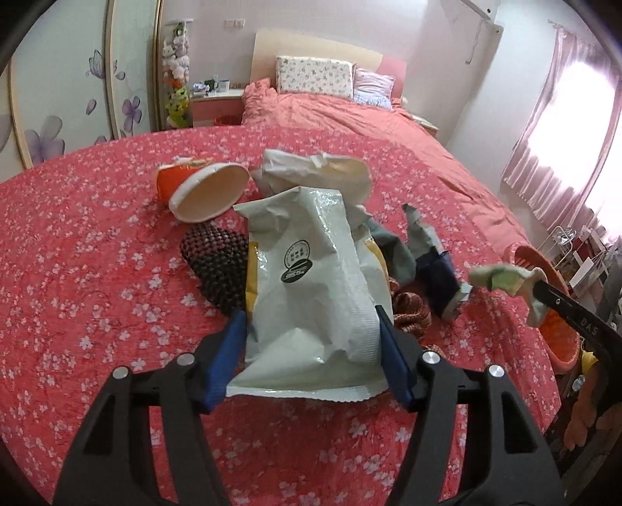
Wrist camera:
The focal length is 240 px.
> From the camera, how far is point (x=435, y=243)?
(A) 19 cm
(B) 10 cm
A
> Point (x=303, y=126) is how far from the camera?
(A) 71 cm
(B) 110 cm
B
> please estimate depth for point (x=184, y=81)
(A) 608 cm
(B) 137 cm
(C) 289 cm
B
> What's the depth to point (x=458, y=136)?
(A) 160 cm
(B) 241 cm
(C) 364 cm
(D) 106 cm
B
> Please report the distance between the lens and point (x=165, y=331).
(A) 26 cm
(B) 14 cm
B
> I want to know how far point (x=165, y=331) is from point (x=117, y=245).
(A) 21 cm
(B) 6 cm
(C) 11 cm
C
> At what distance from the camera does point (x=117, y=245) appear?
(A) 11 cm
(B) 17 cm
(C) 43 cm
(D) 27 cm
B
